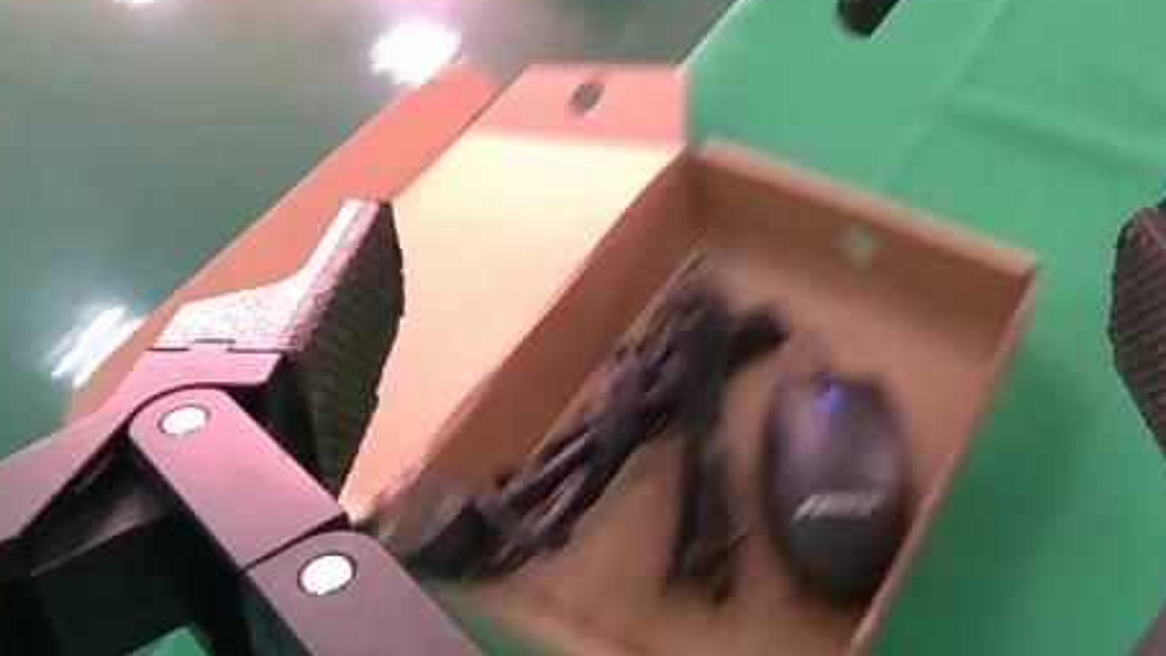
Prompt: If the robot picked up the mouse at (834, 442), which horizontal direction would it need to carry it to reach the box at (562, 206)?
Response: Left

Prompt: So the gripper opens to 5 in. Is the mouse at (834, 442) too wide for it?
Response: No

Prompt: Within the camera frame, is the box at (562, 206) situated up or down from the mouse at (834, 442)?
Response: Up

